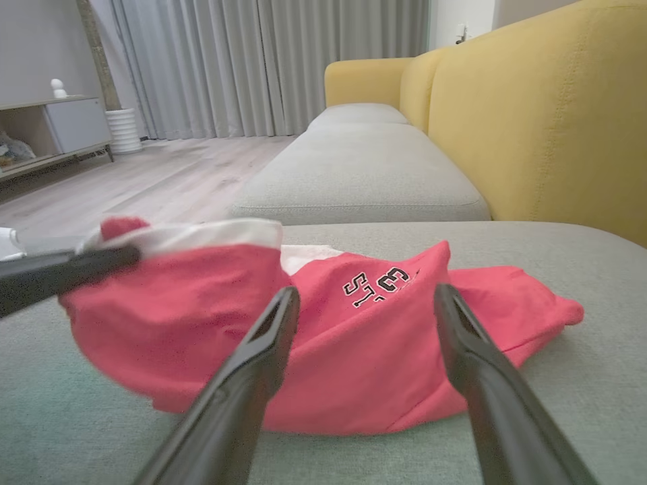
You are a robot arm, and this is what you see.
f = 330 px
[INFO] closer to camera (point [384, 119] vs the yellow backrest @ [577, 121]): the yellow backrest @ [577, 121]
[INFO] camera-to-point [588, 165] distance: 50.9 centimeters
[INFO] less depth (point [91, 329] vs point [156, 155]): point [91, 329]
